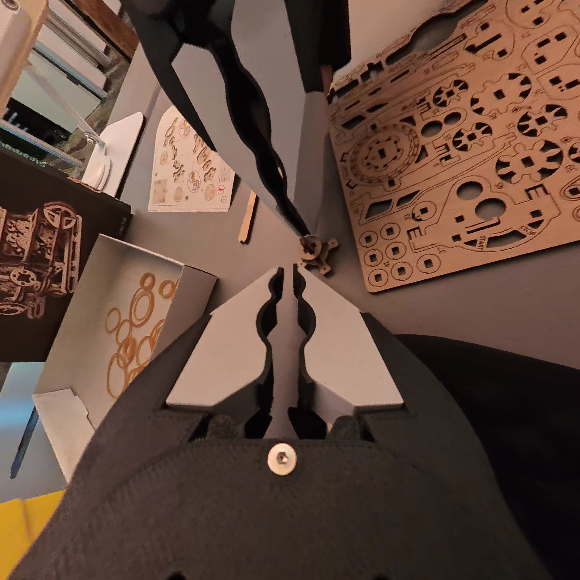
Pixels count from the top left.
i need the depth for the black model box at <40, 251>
Maybe 24.4 cm.
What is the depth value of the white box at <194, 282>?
The depth is 18.4 cm.
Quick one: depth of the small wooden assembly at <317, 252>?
I'd estimate 15.1 cm.
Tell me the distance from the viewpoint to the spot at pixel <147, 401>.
6.5 cm.
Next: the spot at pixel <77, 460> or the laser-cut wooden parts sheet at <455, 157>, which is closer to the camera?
The laser-cut wooden parts sheet at <455, 157> is closer to the camera.
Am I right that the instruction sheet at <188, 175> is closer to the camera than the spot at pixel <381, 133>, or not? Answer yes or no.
no
